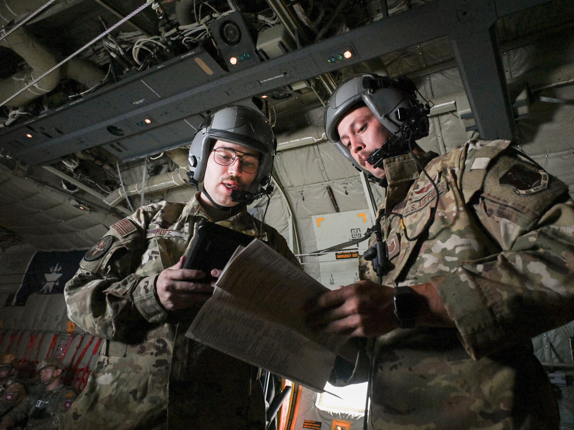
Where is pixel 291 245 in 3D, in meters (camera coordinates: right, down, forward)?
(0.07, 0.46, 4.61)

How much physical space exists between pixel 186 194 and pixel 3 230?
219 inches

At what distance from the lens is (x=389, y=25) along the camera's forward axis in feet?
7.31

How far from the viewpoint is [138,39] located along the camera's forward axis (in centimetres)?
319

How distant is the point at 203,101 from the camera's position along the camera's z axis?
3.13 m

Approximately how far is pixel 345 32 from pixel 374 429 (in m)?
2.51

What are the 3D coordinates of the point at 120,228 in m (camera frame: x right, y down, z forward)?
(-0.86, 0.07, 1.63)

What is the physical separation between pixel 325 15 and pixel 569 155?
8.97 feet

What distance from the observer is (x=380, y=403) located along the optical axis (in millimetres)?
1025

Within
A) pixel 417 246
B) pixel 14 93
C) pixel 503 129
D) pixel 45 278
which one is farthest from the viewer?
pixel 45 278

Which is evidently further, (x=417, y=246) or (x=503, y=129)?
(x=503, y=129)

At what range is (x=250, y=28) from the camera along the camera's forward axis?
266cm

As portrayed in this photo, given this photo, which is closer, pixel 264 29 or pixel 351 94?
pixel 351 94

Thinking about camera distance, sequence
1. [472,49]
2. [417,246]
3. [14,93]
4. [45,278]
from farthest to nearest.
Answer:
[45,278], [14,93], [472,49], [417,246]

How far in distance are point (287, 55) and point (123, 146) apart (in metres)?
2.54

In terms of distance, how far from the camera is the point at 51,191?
209 inches

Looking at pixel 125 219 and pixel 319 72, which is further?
pixel 319 72

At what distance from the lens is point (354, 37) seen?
7.73ft

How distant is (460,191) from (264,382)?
2.77m

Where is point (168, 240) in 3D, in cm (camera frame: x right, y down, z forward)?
(-62, 13, 163)

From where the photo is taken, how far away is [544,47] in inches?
108

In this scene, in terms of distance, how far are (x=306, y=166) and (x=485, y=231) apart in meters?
3.36

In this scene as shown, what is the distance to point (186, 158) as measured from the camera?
14.3ft
